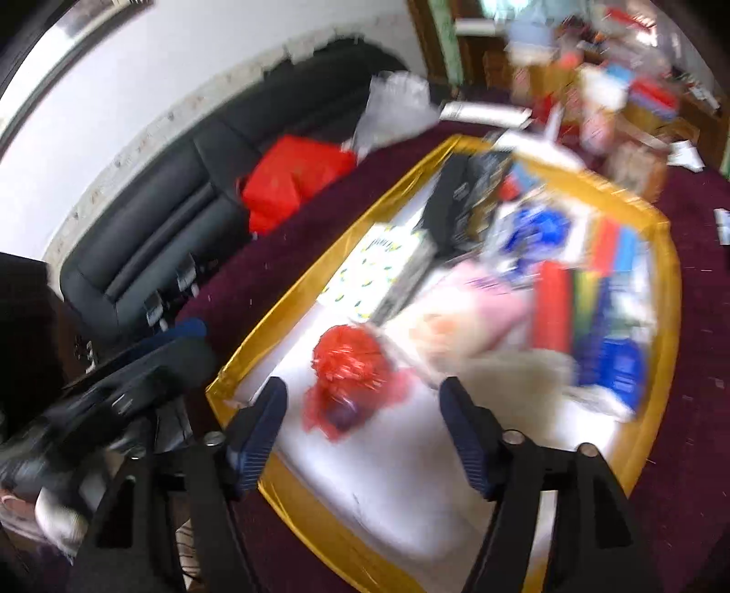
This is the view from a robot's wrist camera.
[INFO] 3D dist the red bag at pixel (x=351, y=365) to pixel (x=414, y=117): 0.839 m
[INFO] range delta pixel (x=200, y=155) minus the red bag at pixel (x=351, y=365): 0.611 m
[INFO] 3D dist pixel (x=364, y=336) to pixel (x=200, y=155): 1.005 m
[INFO] pixel (x=433, y=264) camera depth: 0.181 m
[INFO] pixel (x=351, y=223) depth estimate: 0.264 m
[INFO] depth of pixel (x=500, y=464): 0.065 m
